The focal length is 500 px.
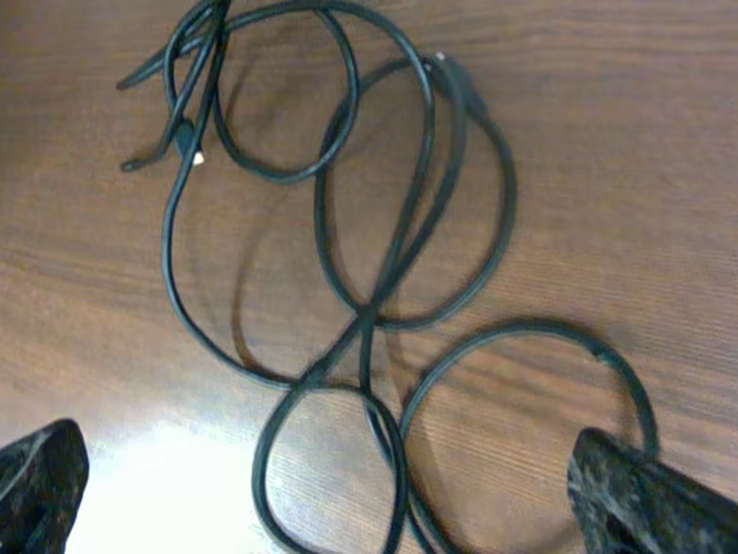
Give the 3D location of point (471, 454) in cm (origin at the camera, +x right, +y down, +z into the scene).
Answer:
(4.7, 8.3, 23.7)

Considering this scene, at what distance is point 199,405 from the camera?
307 millimetres

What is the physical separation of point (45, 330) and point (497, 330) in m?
0.35

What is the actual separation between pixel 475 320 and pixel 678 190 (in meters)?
0.10

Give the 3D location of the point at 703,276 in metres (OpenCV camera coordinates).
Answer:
(0.134, 0.000, 0.209)

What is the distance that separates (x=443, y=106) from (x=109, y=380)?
0.29 m

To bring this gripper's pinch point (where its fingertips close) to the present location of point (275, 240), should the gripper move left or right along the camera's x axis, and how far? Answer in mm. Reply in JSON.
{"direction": "left", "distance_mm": 49}

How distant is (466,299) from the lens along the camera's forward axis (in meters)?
0.24

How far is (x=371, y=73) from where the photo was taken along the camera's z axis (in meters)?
0.28

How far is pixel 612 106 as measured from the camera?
229 millimetres

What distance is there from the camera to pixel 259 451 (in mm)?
282

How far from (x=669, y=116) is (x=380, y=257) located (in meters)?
0.14

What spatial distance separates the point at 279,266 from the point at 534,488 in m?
0.17

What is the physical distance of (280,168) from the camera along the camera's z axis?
302 millimetres

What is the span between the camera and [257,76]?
318 mm

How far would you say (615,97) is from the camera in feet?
0.75

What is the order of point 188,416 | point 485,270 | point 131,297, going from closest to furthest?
point 485,270 < point 188,416 < point 131,297

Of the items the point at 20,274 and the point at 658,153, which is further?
the point at 20,274

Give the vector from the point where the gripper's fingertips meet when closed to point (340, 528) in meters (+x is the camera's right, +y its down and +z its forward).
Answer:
(-0.008, 0.097, 0.165)

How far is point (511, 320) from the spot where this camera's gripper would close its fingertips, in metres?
0.16

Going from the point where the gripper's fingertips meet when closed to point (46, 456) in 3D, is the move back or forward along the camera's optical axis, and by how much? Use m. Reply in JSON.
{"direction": "back", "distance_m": 0.017}

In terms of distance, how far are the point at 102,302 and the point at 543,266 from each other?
303 mm

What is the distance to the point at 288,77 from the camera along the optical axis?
1.007ft

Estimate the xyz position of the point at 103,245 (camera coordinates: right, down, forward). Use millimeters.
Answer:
(-200, -24, 362)

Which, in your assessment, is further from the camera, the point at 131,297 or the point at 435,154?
the point at 131,297

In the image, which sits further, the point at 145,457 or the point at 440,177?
the point at 145,457

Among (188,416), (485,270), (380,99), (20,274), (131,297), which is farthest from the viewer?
(20,274)
